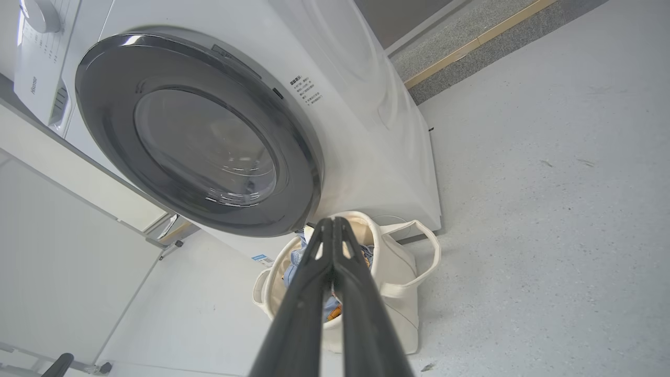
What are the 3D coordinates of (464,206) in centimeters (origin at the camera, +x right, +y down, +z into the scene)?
(31.8, 4.6, 61.7)

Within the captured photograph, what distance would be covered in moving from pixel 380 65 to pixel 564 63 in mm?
534

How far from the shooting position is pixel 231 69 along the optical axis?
34.7 cm

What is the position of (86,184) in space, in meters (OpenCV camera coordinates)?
(-1.729, -0.021, 1.756)

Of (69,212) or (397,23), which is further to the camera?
(69,212)

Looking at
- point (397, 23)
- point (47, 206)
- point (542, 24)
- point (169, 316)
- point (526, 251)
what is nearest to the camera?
point (526, 251)

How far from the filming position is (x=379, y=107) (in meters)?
0.52

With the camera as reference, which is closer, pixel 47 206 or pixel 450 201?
pixel 450 201

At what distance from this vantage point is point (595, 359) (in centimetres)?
32.1

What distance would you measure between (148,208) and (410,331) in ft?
6.95

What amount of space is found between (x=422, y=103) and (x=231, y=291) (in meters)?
1.12

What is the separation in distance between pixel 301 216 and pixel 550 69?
2.661 feet

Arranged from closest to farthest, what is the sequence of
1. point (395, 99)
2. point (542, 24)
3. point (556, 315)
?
point (556, 315), point (395, 99), point (542, 24)

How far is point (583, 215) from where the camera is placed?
43.8 cm

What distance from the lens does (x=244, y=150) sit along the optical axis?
546 millimetres

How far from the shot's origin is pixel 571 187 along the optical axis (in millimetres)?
483

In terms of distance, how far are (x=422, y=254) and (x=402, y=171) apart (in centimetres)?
22.8

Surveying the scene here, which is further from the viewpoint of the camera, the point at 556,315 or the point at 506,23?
the point at 506,23

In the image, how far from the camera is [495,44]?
33.53 inches

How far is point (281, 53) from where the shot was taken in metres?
0.36

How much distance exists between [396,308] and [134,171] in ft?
2.04

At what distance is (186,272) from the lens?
1.61m

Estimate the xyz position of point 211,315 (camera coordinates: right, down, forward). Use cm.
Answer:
(-51.2, 54.2, 107.6)
